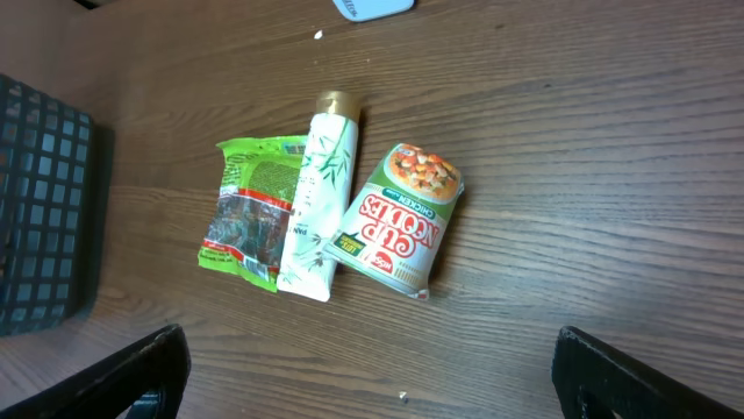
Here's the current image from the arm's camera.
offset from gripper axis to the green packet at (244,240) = 0.14m to the left and 0.14m down
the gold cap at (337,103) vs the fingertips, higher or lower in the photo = higher
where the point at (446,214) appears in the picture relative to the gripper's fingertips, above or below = above
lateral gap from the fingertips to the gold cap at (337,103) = 0.03m to the left
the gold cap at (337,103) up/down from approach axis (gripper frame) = 0.01m up
